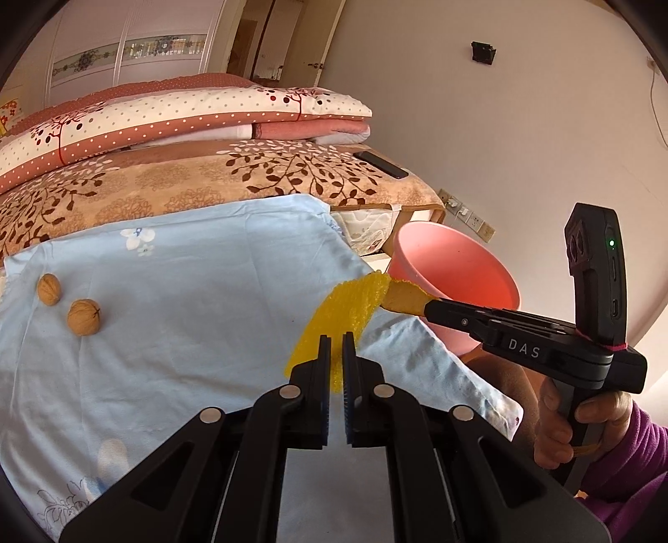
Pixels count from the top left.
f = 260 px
The picture puts the blue cloth seen at (x=188, y=293) at a depth of 23 centimetres.
In this image, the depth of the spot at (x=299, y=396) is roughly 7 centimetres.
The spot at (x=193, y=347) and the spot at (x=164, y=165) differ in depth, and the closer of them is the spot at (x=193, y=347).
In terms of distance to the camera, between the spot at (x=492, y=311) and the spot at (x=156, y=432) the larger belongs to the spot at (x=492, y=311).
For the spot at (x=418, y=62) versus the spot at (x=486, y=261), the deeper object is the spot at (x=418, y=62).
The straight-line distance between the blue cloth seen at (x=188, y=293) and the spot at (x=486, y=261) is 46 centimetres.
